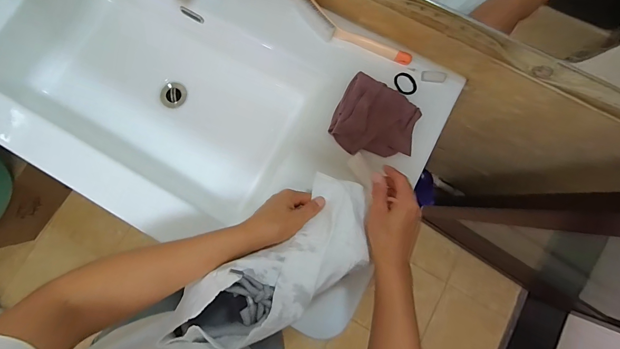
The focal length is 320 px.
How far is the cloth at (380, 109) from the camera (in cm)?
56.1
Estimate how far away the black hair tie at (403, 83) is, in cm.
58.9
